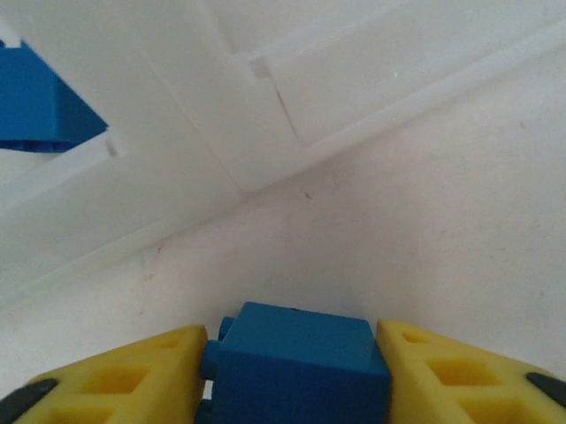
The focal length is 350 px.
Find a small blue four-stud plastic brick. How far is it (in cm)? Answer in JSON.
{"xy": [286, 366], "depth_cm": 7.6}
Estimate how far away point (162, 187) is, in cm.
6.7
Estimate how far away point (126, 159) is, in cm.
6.1
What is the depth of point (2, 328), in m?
0.12
